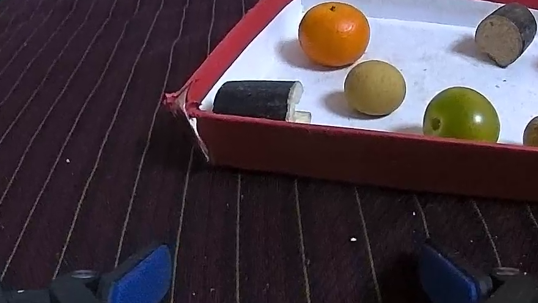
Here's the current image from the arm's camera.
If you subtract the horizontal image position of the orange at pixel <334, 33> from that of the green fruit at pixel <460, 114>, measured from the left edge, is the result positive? yes
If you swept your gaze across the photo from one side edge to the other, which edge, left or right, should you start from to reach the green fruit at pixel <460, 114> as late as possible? left
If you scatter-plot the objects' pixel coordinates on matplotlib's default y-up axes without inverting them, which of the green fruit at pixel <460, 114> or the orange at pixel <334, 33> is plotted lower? the orange
